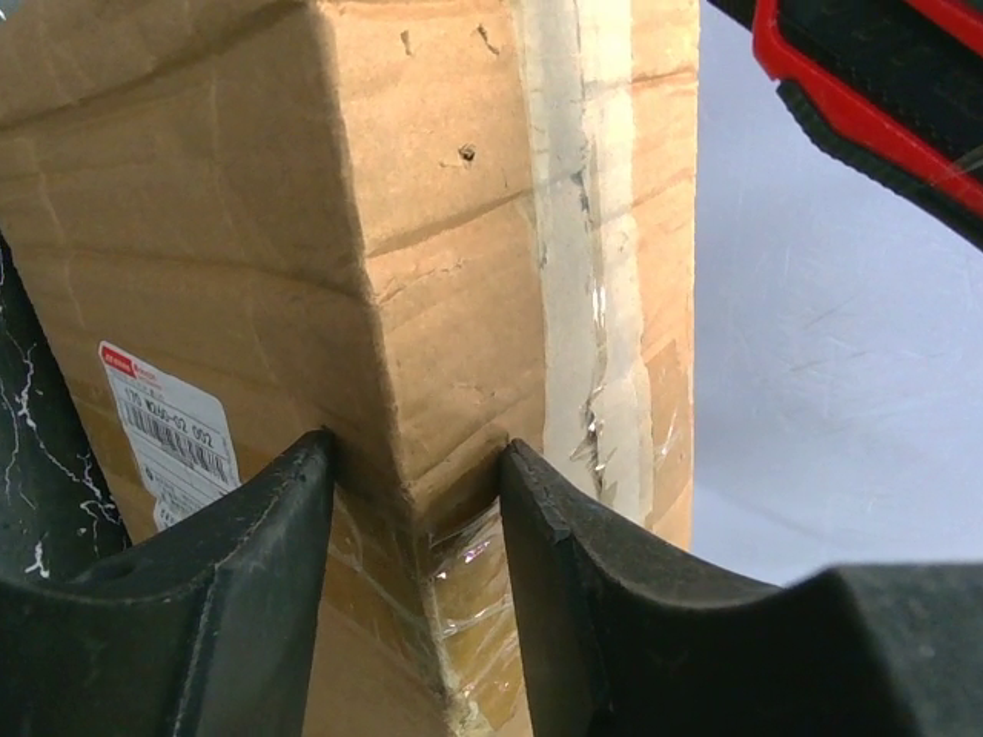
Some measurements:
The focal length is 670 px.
If only the left half of the picture were kept, would the part of the box at pixel (343,200) be cropped out?
A: no B: yes
Answer: A
When adding a border on one side to centre the box at pixel (343,200), which side gets the border, left or right?
A: left B: right
Answer: A
